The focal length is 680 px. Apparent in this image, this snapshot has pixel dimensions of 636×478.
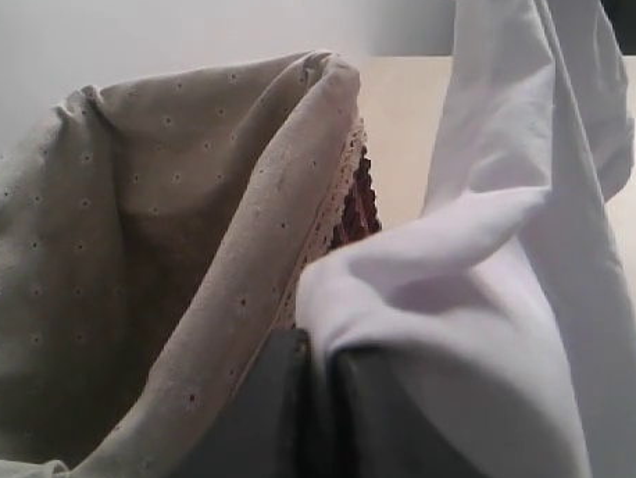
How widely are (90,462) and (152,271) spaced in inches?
13.14

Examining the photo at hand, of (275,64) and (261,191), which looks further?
(275,64)

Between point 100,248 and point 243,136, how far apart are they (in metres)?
0.165

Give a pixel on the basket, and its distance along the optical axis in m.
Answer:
[356,213], 0.452 m

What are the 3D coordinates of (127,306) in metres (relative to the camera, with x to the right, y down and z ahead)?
(-0.163, 0.057, 0.589)

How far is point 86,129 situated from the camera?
51.8cm

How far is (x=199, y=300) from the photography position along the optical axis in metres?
0.310

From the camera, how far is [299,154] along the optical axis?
0.365m

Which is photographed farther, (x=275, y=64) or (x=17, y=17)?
(x=17, y=17)

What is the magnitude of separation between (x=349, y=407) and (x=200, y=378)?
0.685 ft

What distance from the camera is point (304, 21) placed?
0.936 m

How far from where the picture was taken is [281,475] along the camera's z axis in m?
0.075

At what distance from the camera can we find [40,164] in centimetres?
49.7

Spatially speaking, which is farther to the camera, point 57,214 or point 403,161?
point 403,161

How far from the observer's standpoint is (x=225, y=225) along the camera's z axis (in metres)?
0.537

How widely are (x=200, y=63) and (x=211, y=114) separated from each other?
0.311 meters

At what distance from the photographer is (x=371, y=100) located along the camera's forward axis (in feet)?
3.469

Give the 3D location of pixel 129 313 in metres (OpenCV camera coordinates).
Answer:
(-0.162, 0.064, 0.593)
